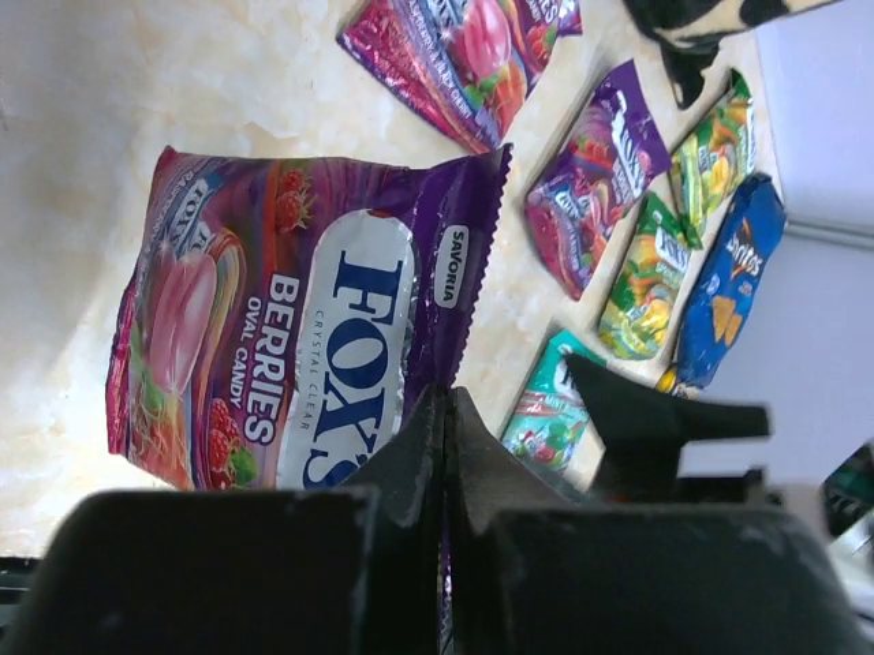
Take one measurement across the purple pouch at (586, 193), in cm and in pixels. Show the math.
True size ≈ 16.3 cm
Edges: (542, 258), (646, 108)
Apparent size = √((646 − 542)² + (258 − 108)²) = 183 px
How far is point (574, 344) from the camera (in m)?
0.54
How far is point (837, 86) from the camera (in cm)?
64.8
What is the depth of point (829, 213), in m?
0.87
